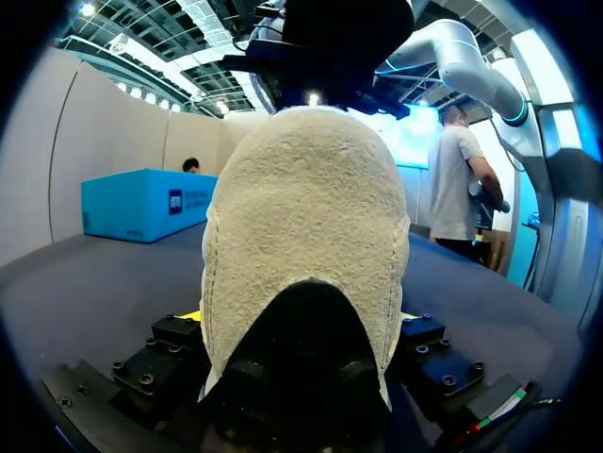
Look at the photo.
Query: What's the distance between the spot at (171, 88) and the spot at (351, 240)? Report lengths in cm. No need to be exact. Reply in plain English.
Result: From the spot at (171, 88) to the spot at (351, 240) it is 587 cm.
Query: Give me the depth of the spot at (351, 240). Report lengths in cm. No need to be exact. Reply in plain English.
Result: The spot at (351, 240) has a depth from the camera of 7 cm.
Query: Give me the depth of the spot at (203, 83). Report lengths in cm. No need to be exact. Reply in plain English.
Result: The distance between the lens and the spot at (203, 83) is 374 cm.
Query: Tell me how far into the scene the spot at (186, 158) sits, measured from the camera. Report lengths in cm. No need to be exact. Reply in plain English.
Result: Looking through the camera, the spot at (186, 158) is about 206 cm away.
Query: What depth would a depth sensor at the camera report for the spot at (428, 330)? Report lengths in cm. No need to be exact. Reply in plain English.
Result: The spot at (428, 330) is at a depth of 7 cm.
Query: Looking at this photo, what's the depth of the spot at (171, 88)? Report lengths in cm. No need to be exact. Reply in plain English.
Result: By my estimate, the spot at (171, 88) is 328 cm from the camera.
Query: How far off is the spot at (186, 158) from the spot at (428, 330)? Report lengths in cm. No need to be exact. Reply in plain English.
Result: The 3D distance between the spot at (428, 330) and the spot at (186, 158) comes to 265 cm.
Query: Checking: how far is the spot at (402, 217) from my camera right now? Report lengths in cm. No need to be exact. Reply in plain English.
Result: The z-distance from the camera to the spot at (402, 217) is 7 cm.
